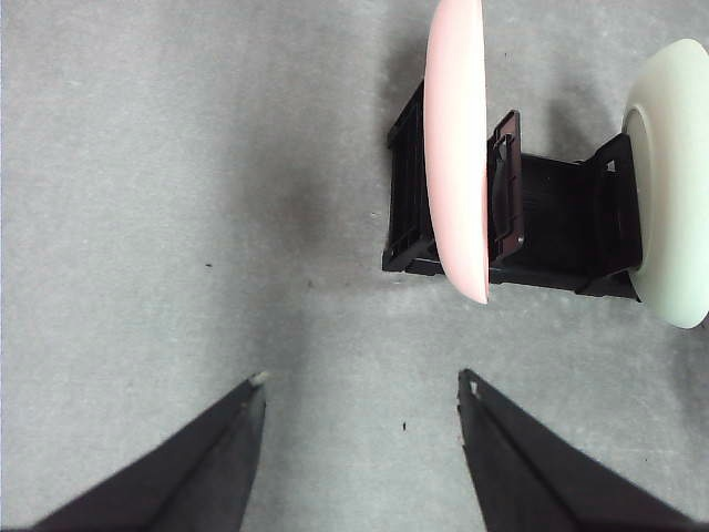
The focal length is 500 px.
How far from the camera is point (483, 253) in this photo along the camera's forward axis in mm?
267

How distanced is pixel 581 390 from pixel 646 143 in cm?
19.4

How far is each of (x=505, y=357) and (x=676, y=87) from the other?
0.712 feet

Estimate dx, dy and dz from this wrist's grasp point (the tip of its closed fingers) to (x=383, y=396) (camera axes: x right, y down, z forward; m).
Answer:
(0.014, 0.064, 0.241)

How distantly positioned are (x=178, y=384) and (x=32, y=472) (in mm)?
93

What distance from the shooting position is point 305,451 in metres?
0.34

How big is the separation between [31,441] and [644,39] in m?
0.66

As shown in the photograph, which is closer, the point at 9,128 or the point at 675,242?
the point at 675,242

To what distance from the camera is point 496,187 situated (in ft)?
1.34

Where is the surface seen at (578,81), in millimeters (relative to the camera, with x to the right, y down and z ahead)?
(213, -183, 500)

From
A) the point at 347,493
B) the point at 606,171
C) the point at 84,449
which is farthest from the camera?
the point at 606,171

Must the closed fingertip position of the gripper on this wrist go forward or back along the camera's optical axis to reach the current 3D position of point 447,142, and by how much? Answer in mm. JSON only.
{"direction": "forward", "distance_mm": 120}

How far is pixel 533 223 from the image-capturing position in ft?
1.41

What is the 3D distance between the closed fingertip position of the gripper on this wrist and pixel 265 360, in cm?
23.9

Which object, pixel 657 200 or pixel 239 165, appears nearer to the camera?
pixel 657 200

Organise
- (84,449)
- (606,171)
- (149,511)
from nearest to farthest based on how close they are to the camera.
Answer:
(149,511) → (84,449) → (606,171)

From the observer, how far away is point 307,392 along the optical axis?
13.82 inches

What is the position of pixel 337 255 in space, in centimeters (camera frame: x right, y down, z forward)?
(-2.0, -0.9, 38.5)

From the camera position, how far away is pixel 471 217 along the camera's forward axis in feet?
0.83

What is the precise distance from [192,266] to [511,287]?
25.1cm

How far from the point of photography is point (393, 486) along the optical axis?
13.76 inches

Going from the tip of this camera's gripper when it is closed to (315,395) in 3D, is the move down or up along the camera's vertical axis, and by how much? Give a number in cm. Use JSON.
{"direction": "down", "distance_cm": 6.0}

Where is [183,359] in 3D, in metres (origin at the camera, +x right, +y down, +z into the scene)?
(-0.120, 0.062, 0.336)

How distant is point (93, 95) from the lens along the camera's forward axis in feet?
1.21

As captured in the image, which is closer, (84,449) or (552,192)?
(84,449)

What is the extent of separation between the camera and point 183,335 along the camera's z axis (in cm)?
34.0

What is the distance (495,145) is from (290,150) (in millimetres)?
164
